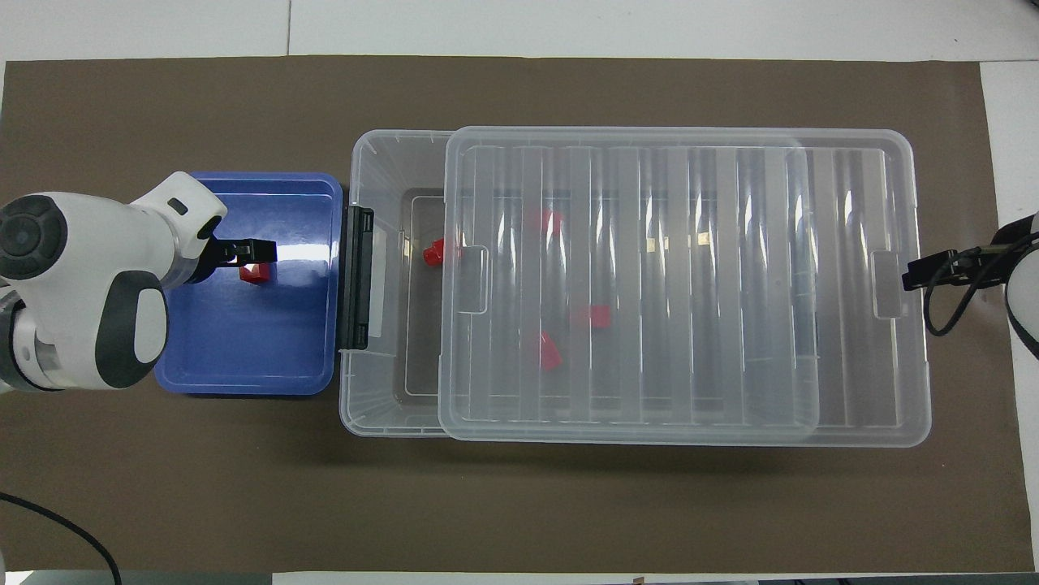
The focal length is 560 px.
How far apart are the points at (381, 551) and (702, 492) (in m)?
0.479
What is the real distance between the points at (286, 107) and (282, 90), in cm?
3.0
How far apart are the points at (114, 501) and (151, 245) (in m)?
0.504
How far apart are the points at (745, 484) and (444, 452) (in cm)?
44.9
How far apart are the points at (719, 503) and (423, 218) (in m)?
0.620
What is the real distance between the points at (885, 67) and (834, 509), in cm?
69.7
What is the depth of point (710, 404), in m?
0.662
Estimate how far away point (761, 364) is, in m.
0.669
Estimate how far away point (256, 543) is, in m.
0.807
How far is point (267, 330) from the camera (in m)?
0.843
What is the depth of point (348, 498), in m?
0.819
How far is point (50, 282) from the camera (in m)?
0.455
